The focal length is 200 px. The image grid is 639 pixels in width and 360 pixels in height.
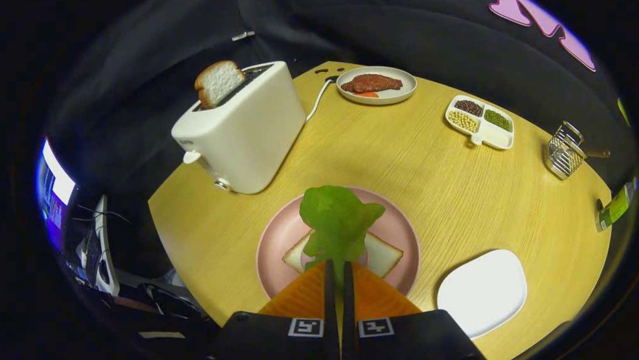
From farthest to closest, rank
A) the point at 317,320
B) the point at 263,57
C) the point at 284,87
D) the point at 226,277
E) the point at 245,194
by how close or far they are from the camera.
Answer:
the point at 263,57 > the point at 245,194 > the point at 284,87 > the point at 226,277 > the point at 317,320

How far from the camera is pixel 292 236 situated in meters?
0.27

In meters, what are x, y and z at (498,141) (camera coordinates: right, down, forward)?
(0.346, -0.092, 0.282)

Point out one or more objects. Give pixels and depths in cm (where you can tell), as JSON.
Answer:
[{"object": "white tray", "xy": [483, 292], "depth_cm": 16.0}, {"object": "bread", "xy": [383, 255], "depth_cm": 20.7}, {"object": "leafy greens", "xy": [339, 221]}, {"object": "pink plate", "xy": [398, 226], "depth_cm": 24.4}, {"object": "toaster", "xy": [242, 129], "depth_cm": 25.9}, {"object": "worktop", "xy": [436, 183], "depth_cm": 28.3}]

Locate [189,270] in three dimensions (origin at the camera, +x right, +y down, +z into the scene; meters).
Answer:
(-0.251, 0.188, 0.292)

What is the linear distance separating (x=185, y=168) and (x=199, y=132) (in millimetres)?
331

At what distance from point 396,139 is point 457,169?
13.0 cm

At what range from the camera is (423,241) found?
0.24 metres

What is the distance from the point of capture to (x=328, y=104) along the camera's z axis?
1.540 feet

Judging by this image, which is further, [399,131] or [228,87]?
[399,131]

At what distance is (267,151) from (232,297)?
0.904 ft

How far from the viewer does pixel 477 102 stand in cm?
34.7

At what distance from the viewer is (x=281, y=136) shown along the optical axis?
1.148 ft

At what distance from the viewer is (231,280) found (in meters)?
0.27

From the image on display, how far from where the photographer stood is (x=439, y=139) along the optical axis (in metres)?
0.33

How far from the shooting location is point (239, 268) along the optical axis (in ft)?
0.90

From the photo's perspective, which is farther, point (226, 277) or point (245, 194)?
point (245, 194)

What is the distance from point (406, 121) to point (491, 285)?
376 mm
